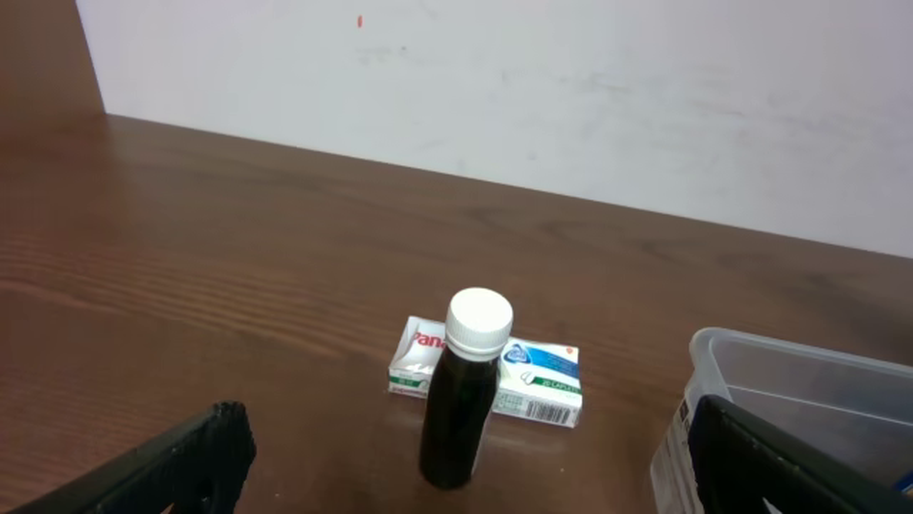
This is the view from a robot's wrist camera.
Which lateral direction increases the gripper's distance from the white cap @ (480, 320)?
Left.
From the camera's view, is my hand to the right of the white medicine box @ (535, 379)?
No.
